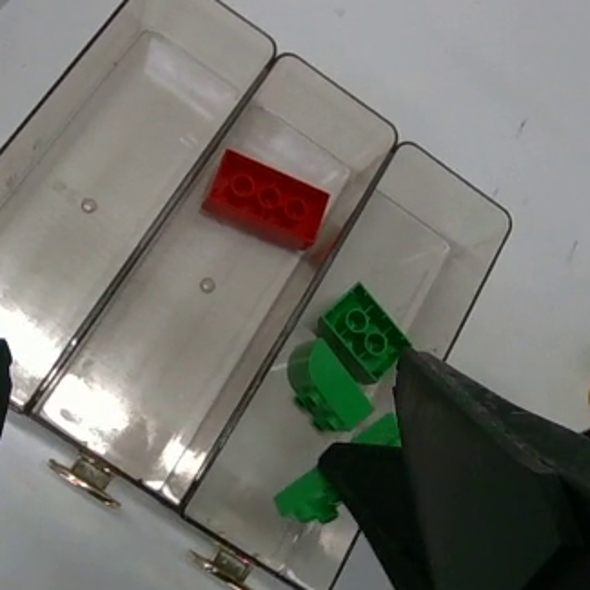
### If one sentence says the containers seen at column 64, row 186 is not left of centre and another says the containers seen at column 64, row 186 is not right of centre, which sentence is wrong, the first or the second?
the first

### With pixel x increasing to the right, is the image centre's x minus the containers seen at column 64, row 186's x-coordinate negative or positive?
positive

